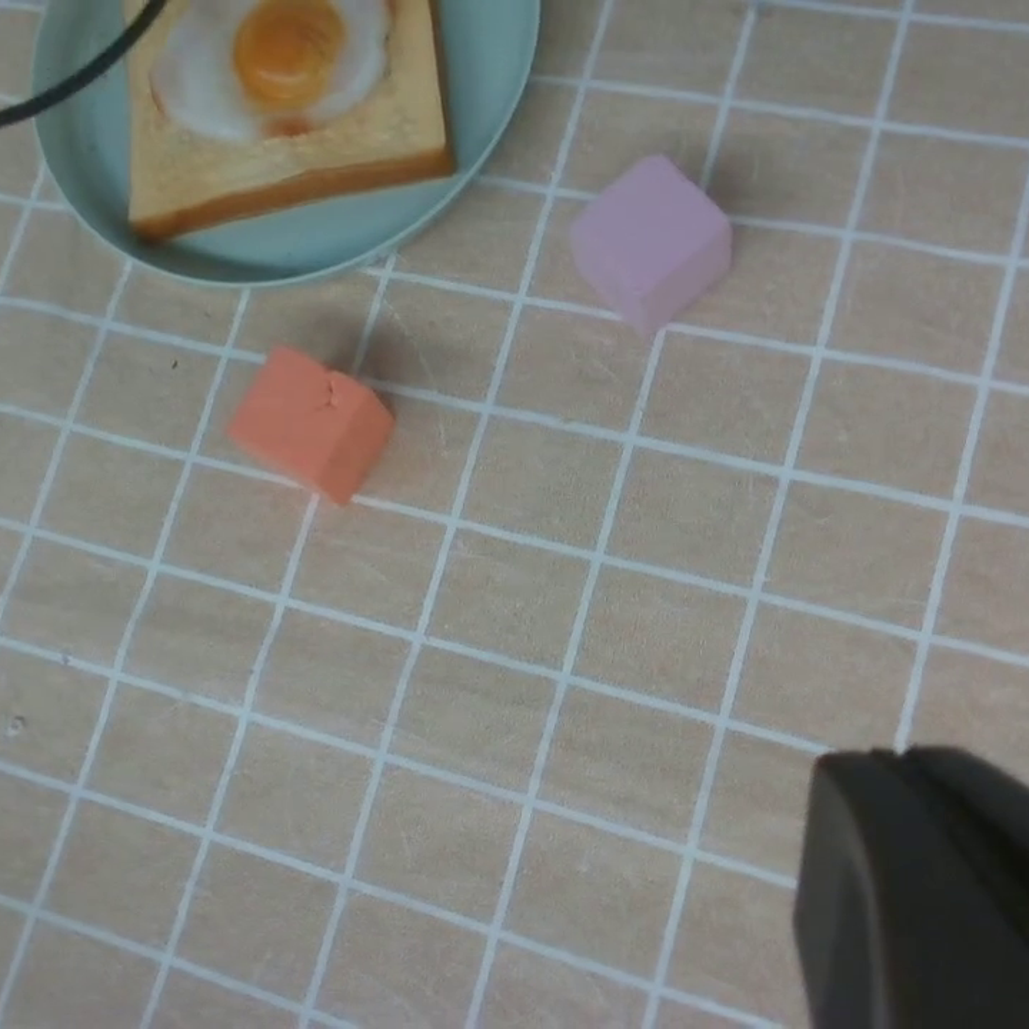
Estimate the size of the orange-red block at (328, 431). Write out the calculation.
True size ≈ 4.8 cm
Edge pixels: (249, 389), (378, 458)
Apparent size = √((378 - 249)² + (458 - 389)²) = 146 px
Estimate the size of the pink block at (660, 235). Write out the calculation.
True size ≈ 4.2 cm
Edge pixels: (599, 292), (705, 194)
Apparent size = √((705 - 599)² + (292 - 194)²) = 144 px
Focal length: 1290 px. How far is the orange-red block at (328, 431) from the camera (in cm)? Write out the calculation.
Distance = focal length · true size / apparent size = 1290 · 4.8 / 146 = 42.4 cm
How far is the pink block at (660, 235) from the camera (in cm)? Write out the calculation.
Distance = focal length · true size / apparent size = 1290 · 4.2 / 144 = 37.6 cm
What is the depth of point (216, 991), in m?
0.401
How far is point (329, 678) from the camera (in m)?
0.417
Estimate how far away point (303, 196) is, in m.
0.451
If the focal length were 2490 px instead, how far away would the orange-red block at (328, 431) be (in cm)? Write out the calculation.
Distance = focal length · true size / apparent size = 2490 · 4.8 / 146 = 81.9 cm
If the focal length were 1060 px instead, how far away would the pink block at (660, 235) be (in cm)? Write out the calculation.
Distance = focal length · true size / apparent size = 1060 · 4.2 / 144 = 30.9 cm
